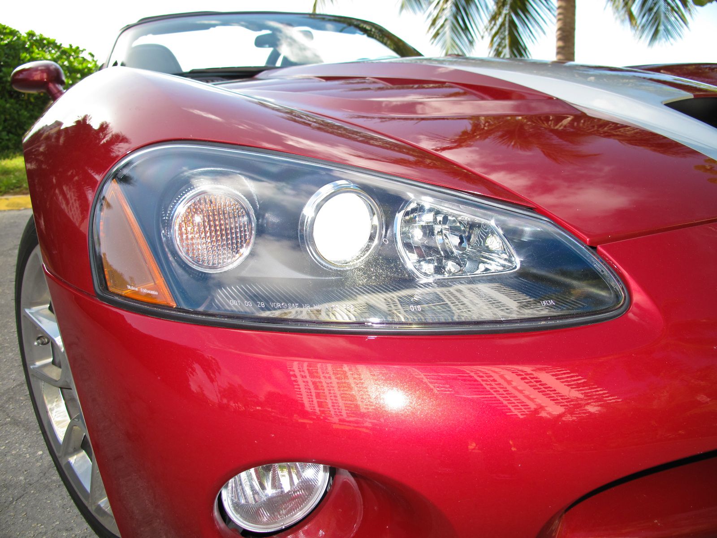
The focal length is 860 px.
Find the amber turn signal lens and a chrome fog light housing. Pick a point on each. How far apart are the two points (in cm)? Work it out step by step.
Amber turn signal lens: at (128, 253), depth: about 81.2 cm
Chrome fog light housing: at (274, 495), depth: about 82.2 cm
Offset in the image plane: about 26.8 cm
Depth offset = 82.2 - 81.2 = 1.0 cm
Distance = sqrt(offset in the image plane^2 + depth offset^2) = sqrt(26.8^2 + 1.0^2) = 26.8 cm
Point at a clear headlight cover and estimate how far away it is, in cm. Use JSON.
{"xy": [334, 247], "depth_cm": 81.7}
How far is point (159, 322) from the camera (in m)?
0.776
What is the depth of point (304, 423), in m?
0.733
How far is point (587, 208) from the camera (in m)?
0.846
